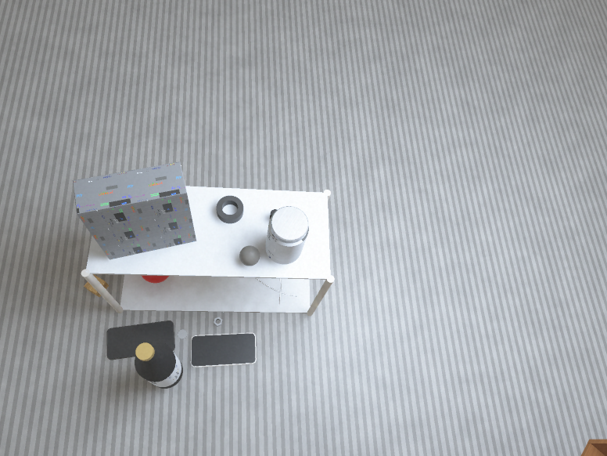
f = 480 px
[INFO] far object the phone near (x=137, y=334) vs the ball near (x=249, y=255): The phone.
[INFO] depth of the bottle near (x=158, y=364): 0.92 m.
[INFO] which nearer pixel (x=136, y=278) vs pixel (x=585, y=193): Pixel (x=136, y=278).
